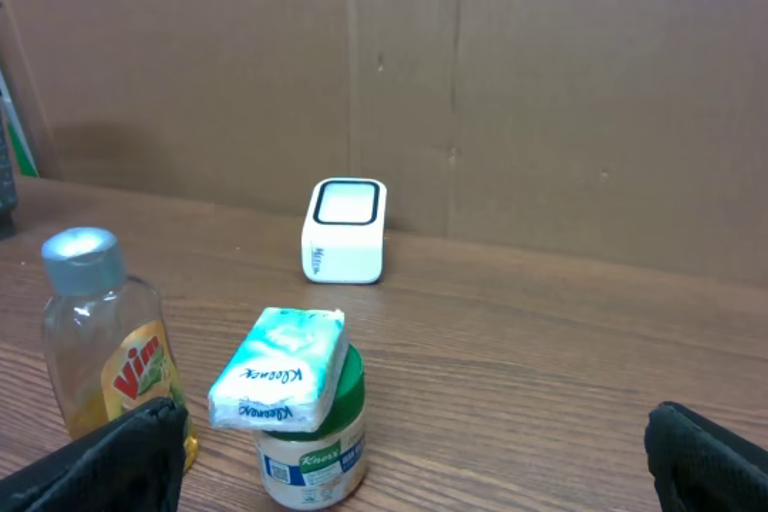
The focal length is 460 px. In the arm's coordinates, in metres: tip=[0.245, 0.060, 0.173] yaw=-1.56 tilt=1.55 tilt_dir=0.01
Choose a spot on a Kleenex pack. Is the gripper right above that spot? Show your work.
Kleenex pack: at (275, 388)
Spot straight below the gripper: below the picture
Gap right in the picture ≈ -0.068 m
Gap up in the picture ≈ 0.093 m
Picture right, in the arm's axes = (cos(yaw), sin(yaw)) = (cos(-1.56), sin(-1.56)) = (0.011, -1.000)
Picture up, in the arm's axes = (-sin(yaw), cos(yaw)) = (1.000, 0.011)
Move = gap right × picture right + gap up × picture up = -0.068 × (0.011, -1.000) + 0.093 × (1.000, 0.011) = (0.092, 0.069) m
Goal = tip + move = (0.245, 0.060) + (0.092, 0.069) = (0.337, 0.129) m
Length of the move = √(0.092² + 0.069²) = 0.115 m
Lined up (within 0.02 m)? 0.115 ≥ 0.02, so no
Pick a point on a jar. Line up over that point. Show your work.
Jar: at (312, 461)
Spot straight below the gripper: below the picture
Gap right in the picture ≈ -0.058 m
Gap up in the picture ≈ 0.106 m
Picture right, in the arm's axes = (cos(yaw), sin(yaw)) = (cos(-1.56), sin(-1.56)) = (0.011, -1.000)
Picture up, in the arm's axes = (-sin(yaw), cos(yaw)) = (1.000, 0.011)
Move = gap right × picture right + gap up × picture up = -0.058 × (0.011, -1.000) + 0.106 × (1.000, 0.011) = (0.105, 0.059) m
Goal = tip + move = (0.245, 0.060) + (0.105, 0.059) = (0.350, 0.119) m
Length of the move = √(0.105² + 0.059²) = 0.120 m
Lined up before moving (within 0.02 m)? 0.120 ≥ 0.02, so no
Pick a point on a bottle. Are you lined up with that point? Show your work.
Bottle: at (110, 360)
Spot straight below the gripper: below the picture
Gap right in the picture ≈ -0.162 m
Gap up in the picture ≈ 0.118 m
Picture right, in the arm's axes = (cos(yaw), sin(yaw)) = (cos(-1.56), sin(-1.56)) = (0.011, -1.000)
Picture up, in the arm's axes = (-sin(yaw), cos(yaw)) = (1.000, 0.011)
Move = gap right × picture right + gap up × picture up = -0.162 × (0.011, -1.000) + 0.118 × (1.000, 0.011) = (0.116, 0.163) m
Goal = tip + move = (0.245, 0.060) + (0.116, 0.163) = (0.361, 0.223) m
Length of the move = √(0.116² + 0.163²) = 0.200 m
Lined up (within 0.02 m)? 0.200 ≥ 0.02, so no
